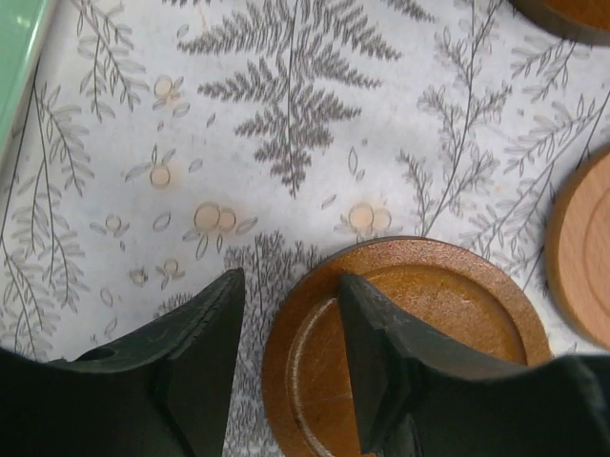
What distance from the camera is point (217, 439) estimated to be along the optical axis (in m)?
0.101

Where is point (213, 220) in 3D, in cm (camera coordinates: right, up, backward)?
(-3.6, 0.3, -16.0)

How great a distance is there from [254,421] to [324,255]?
0.245 feet

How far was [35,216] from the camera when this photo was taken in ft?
0.524

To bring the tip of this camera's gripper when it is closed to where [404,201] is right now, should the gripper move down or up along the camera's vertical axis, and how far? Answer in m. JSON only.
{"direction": "up", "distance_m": 0.031}

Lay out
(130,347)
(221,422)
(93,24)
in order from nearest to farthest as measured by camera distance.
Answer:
(130,347), (221,422), (93,24)

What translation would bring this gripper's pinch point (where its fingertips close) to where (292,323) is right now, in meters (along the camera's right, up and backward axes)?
(0.000, -0.016, -0.006)

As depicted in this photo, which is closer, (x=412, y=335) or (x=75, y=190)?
(x=412, y=335)

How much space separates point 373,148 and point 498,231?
59 millimetres

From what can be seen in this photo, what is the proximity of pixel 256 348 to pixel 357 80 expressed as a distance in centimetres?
11.2

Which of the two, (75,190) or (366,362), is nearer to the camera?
(366,362)

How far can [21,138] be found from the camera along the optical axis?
0.514 feet

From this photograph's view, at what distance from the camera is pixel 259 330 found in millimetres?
164

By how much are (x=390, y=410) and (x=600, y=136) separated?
5.75 inches

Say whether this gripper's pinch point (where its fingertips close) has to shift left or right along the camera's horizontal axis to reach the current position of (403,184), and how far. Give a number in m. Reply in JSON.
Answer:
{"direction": "right", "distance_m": 0.043}

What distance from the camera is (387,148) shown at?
15.8 cm

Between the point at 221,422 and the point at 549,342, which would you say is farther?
the point at 549,342

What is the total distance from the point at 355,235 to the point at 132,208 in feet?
0.290

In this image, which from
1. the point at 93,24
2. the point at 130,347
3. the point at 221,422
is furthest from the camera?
the point at 93,24

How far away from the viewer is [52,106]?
156mm

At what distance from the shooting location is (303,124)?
0.157 metres

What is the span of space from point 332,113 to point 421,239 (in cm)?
5.8

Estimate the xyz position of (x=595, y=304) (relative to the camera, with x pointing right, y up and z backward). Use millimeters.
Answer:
(110, -29, -155)

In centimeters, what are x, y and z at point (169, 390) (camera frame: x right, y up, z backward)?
(-2.1, -2.5, -6.1)

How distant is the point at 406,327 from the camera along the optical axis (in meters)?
0.092

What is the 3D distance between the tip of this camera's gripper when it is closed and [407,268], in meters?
0.044

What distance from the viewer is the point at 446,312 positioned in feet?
0.515
